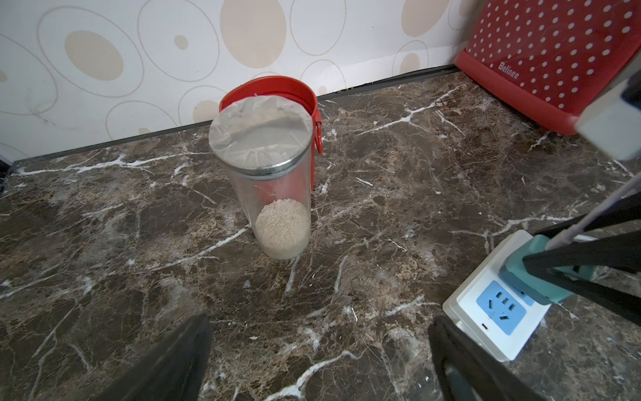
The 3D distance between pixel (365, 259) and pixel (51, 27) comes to 18.4 inches.
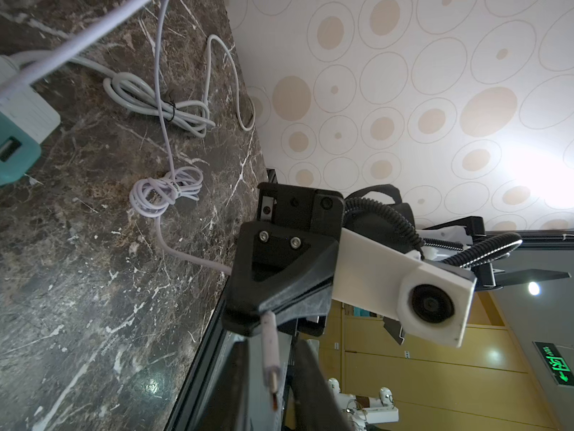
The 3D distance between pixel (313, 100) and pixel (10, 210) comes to 24.3 inches.
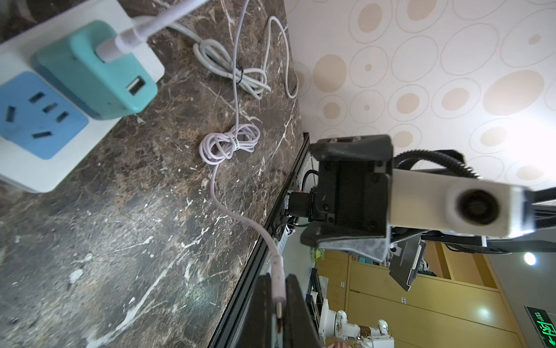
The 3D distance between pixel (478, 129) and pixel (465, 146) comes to 2.1 inches.
